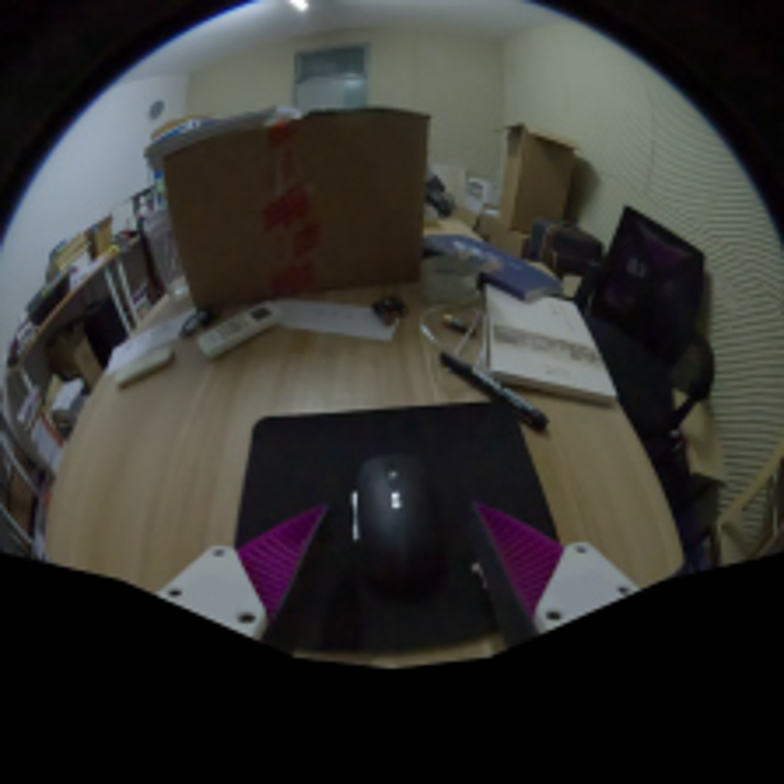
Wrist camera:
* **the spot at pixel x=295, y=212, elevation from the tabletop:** 146 mm
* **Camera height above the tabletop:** 230 mm
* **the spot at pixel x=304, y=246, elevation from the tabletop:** 88 mm
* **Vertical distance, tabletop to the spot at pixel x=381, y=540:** 47 mm
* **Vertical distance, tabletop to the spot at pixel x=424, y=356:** 0 mm
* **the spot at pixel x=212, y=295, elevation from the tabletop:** 32 mm
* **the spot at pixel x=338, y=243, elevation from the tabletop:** 86 mm
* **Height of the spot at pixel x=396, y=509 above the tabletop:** 52 mm
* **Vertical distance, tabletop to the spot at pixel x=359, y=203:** 150 mm
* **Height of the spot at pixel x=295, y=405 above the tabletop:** 0 mm
